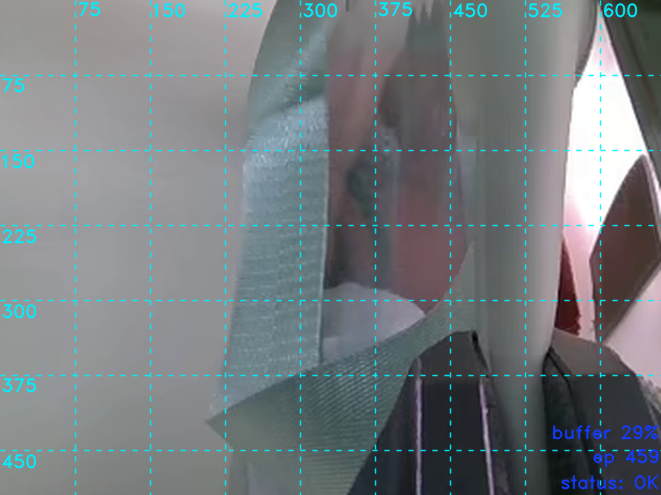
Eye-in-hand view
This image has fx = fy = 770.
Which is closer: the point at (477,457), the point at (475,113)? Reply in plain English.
Between the point at (477,457) and the point at (475,113), the one closer to the camera is the point at (477,457).
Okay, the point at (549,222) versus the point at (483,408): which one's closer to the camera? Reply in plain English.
Weighing the point at (549,222) against the point at (483,408) for camera distance, the nearer is the point at (483,408).
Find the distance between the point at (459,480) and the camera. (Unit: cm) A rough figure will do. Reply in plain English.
The depth of the point at (459,480) is 6 cm.
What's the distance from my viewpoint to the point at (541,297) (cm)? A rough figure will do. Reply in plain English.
The range from the camera to the point at (541,297) is 9 cm.
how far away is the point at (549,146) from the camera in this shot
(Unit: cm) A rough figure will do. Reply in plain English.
The z-distance from the camera to the point at (549,146) is 10 cm.
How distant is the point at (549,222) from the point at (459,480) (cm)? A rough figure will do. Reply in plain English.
From the point at (459,480) to the point at (549,222) it is 4 cm.
